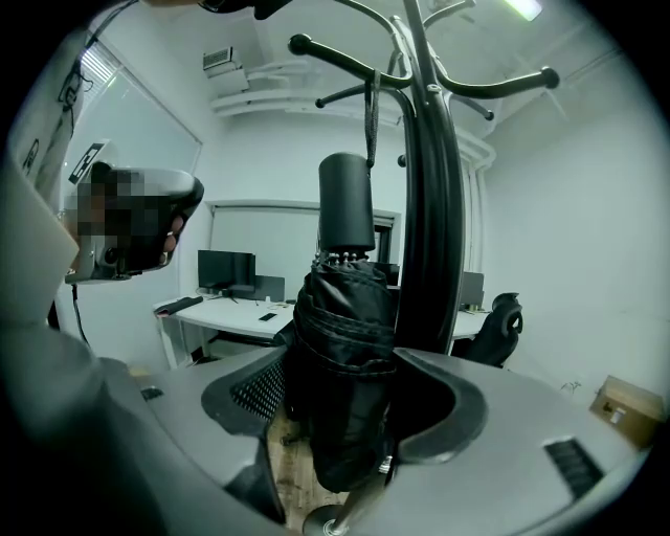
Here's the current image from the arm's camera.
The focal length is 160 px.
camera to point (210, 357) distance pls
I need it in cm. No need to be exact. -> 145 centimetres.
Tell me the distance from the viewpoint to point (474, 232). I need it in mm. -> 1818 millimetres.
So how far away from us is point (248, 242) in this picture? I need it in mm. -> 1668 millimetres.
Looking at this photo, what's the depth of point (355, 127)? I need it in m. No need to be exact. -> 1.57 metres.
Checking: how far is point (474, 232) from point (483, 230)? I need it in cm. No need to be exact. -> 16 centimetres.
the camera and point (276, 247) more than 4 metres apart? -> No.
